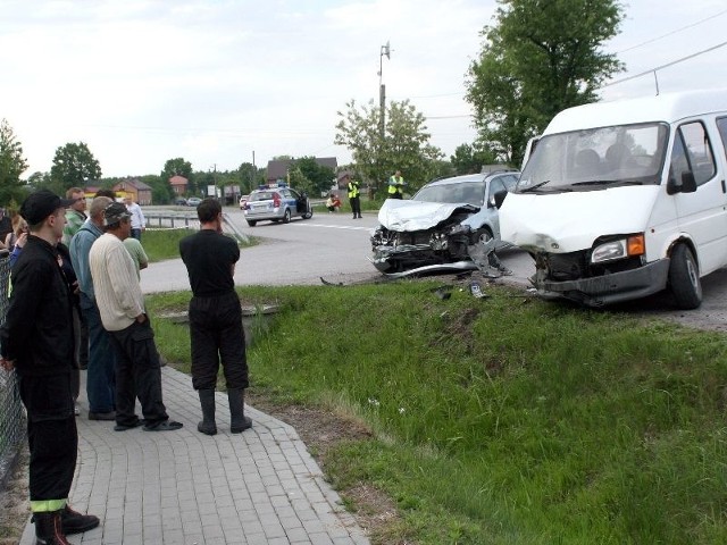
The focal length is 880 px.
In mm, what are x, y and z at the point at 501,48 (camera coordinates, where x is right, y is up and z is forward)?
(7553, 12277, 48406)

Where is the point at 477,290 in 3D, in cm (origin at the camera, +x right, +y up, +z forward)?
(142, -22, 1100)

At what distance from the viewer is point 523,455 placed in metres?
7.76

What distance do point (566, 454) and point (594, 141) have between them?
13.0ft

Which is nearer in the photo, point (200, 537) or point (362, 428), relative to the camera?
point (200, 537)

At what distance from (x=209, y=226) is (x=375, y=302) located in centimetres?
525

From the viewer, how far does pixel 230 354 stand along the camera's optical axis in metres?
7.23

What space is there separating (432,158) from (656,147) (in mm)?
39795

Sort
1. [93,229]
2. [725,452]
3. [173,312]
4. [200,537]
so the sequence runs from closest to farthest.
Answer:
[200,537] → [725,452] → [93,229] → [173,312]

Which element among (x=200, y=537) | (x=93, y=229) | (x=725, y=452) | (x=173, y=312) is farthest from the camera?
(x=173, y=312)

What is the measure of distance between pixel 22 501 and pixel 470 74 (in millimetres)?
59031

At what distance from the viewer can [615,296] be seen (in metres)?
8.62

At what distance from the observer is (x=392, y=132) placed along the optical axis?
4850 centimetres

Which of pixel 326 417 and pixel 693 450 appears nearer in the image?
pixel 693 450

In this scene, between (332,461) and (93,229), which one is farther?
(93,229)

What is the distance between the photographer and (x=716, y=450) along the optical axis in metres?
6.36

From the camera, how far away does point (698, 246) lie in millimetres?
9211

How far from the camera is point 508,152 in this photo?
57.9m

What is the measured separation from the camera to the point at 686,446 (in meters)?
6.58

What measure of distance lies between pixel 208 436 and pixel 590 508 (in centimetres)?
302

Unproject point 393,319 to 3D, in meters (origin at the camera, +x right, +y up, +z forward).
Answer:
(0.39, -0.60, 11.34)

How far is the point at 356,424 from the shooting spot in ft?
24.8

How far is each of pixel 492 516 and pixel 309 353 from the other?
633 centimetres
